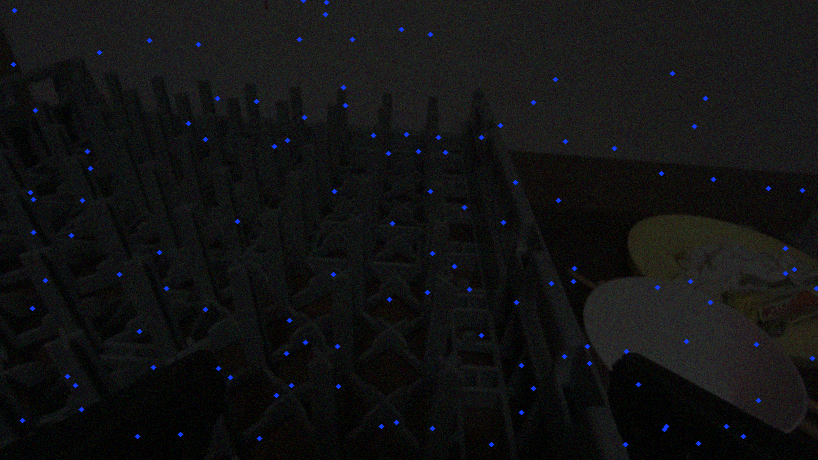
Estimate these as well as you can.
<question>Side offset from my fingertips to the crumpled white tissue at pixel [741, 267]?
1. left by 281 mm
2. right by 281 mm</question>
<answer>2</answer>
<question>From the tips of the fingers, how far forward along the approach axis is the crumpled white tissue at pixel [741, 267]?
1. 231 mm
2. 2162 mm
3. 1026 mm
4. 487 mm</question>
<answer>1</answer>
